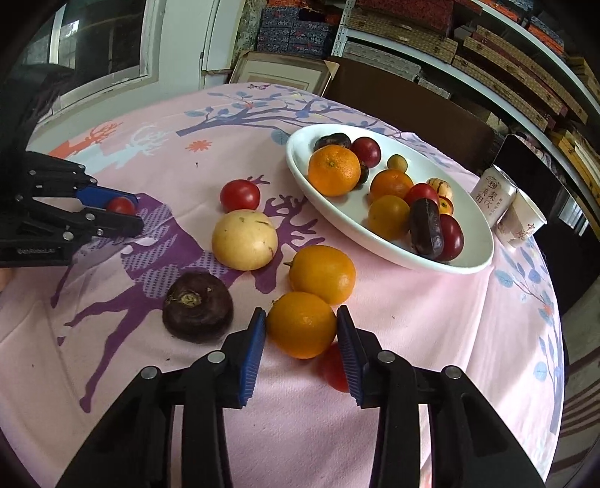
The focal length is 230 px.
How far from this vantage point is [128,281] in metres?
0.125

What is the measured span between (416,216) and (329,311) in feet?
0.289

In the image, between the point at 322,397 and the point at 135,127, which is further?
the point at 135,127

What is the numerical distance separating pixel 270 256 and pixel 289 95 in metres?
0.486

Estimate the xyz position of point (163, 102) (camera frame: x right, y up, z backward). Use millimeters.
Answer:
(-280, 310, -329)

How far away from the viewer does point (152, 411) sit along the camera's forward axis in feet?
0.149

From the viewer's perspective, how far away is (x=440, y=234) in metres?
0.137

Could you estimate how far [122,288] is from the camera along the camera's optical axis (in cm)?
12.1

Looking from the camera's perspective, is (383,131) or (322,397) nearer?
(322,397)

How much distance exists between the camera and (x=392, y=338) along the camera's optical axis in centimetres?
14.0

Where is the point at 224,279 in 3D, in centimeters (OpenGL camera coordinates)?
(-5.0, -1.5, -14.4)

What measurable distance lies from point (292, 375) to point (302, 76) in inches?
50.23

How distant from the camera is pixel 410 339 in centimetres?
14.1

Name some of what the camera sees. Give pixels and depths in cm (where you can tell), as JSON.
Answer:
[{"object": "can", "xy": [493, 195], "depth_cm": 23.9}, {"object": "dark brown fruit", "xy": [197, 306], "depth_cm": 11.0}, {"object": "white oval plate", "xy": [300, 157]}, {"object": "pale yellow fruit", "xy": [244, 239], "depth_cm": 13.1}, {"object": "window", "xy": [101, 41]}]

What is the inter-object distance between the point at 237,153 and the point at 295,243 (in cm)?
14.4

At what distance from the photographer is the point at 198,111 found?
0.319 metres

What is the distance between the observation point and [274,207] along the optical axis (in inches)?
7.64

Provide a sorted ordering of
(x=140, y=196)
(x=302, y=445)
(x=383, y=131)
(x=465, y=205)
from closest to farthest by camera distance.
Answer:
(x=302, y=445), (x=140, y=196), (x=465, y=205), (x=383, y=131)
